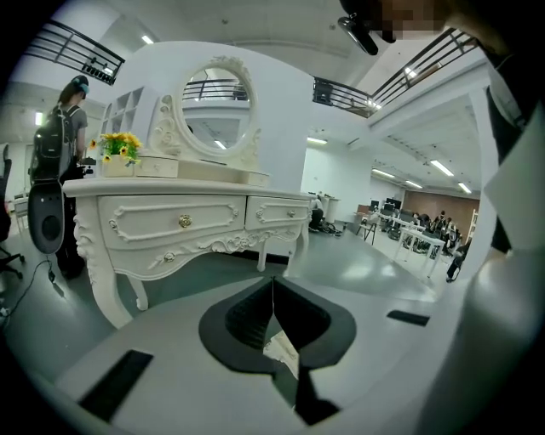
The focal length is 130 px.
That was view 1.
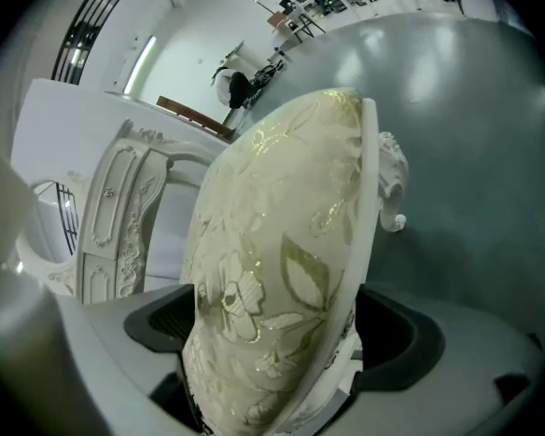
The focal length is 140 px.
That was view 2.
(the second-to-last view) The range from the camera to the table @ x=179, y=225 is 27cm.
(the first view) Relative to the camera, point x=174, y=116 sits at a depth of 43cm.
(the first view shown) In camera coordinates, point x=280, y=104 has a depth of 95cm.
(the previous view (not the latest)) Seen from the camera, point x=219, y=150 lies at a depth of 66cm.
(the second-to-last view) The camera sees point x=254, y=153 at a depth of 83cm.
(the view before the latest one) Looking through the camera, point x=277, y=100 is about 93cm away.
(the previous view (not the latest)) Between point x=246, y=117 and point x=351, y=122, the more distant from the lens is point x=351, y=122.
